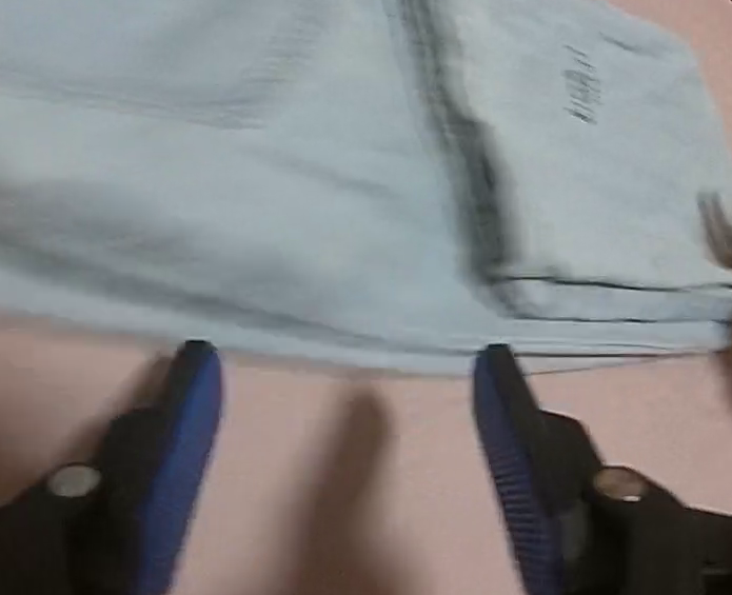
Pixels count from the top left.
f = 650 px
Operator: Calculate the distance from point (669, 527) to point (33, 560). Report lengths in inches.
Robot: about 3.0 in
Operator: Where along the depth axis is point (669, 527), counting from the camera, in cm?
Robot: about 7.3 cm
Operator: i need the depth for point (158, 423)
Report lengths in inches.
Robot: about 3.7 in
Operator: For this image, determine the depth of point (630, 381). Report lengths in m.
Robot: about 0.236 m
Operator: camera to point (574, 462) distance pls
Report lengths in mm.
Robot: about 90 mm
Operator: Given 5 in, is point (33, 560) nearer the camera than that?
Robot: yes
